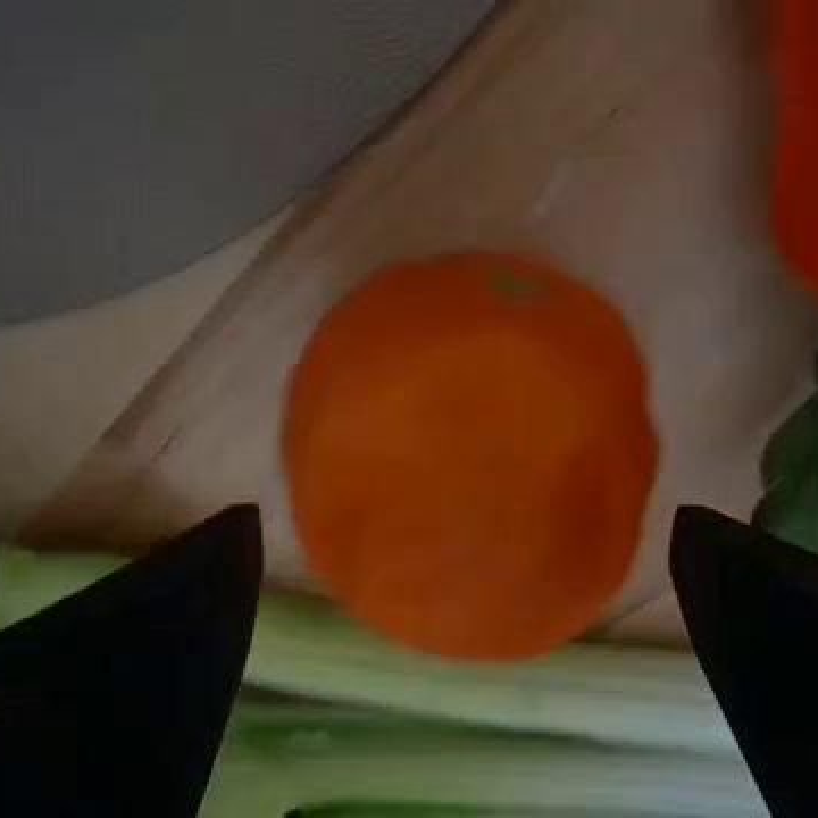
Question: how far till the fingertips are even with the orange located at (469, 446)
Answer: 1.1cm

